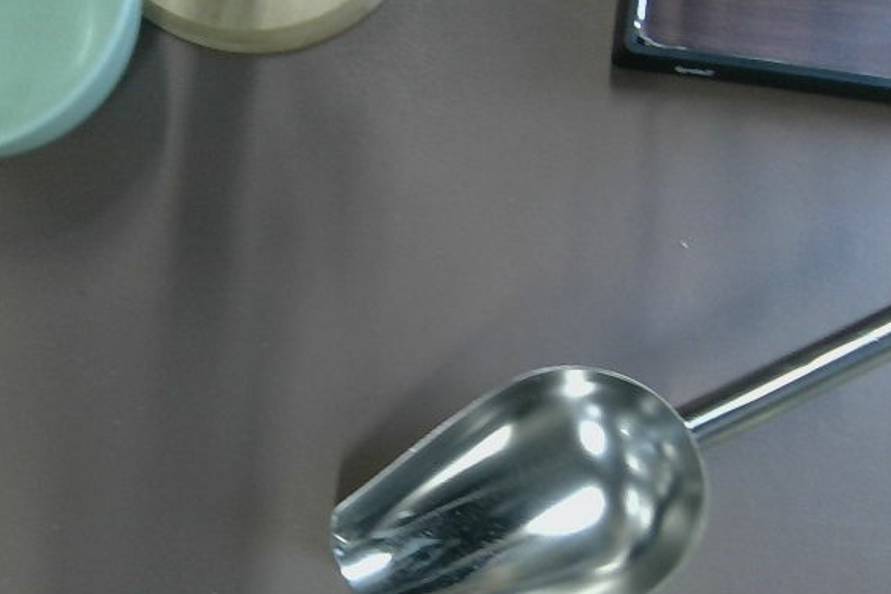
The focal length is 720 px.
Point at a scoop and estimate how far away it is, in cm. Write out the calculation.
Location: (530, 514)
Edges: (603, 371), (676, 568)
Size in the image = sqrt((676 - 603)^2 + (568 - 371)^2) = 210 px
Actual size: about 8.0 cm
Distance from the camera = focal length * actual size / size in the image = 720 * 8.0 / 210 = 27.4 cm
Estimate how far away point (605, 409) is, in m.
0.277
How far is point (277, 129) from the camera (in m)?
0.305
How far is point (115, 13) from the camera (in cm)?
27.3
